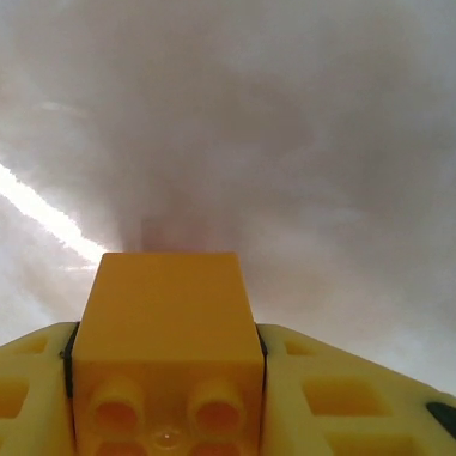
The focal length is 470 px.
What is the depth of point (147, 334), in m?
0.080
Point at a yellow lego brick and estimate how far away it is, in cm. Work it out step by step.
Position in the image: (170, 363)
Edge pixels: (73, 354), (262, 354)
Apparent size = 262 - 73 = 189 px
True size ~ 3.1 cm
Depth = focal length * true size / apparent size = 470 * 3.1 / 189 = 7.7 cm
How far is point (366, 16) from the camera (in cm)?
10.7
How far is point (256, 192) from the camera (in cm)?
12.0
